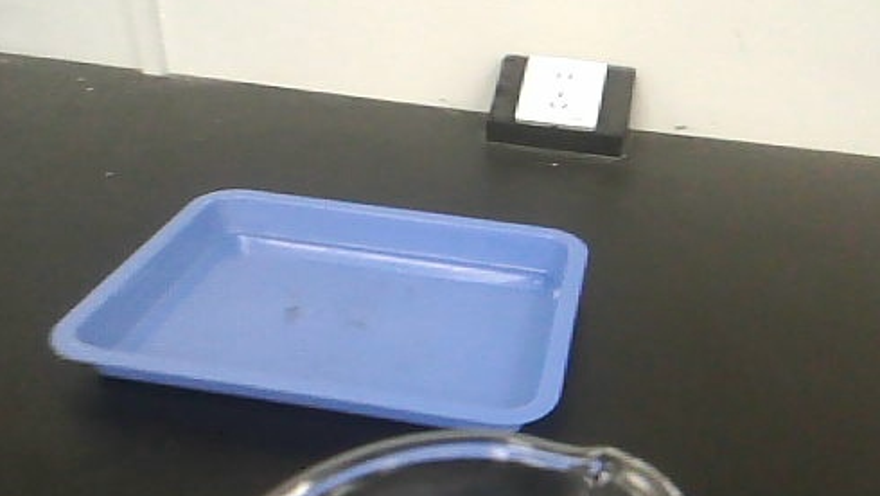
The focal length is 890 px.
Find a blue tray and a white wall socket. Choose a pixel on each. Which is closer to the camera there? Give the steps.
Blue tray: at (419, 317), depth ≈ 66.2 cm
White wall socket: at (563, 90), depth ≈ 95.5 cm
Compare the depths: 66.2 < 95.5
Closer: blue tray
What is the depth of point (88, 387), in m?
0.57
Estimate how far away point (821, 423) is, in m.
0.58
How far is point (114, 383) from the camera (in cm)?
57.7
